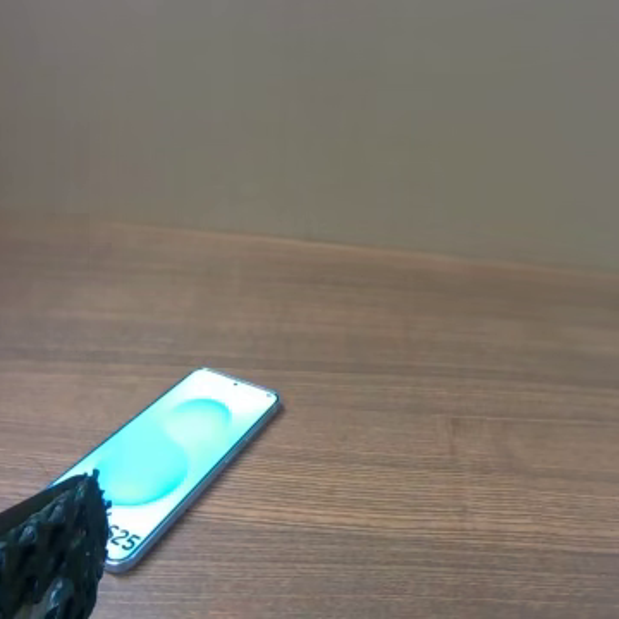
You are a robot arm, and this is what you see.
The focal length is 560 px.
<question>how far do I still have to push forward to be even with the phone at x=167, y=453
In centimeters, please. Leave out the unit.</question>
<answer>18.1</answer>
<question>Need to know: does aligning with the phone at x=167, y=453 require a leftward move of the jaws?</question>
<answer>Yes.</answer>
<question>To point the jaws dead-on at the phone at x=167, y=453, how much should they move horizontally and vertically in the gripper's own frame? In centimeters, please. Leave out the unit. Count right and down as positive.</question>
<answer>(-12.0, 14.2)</answer>
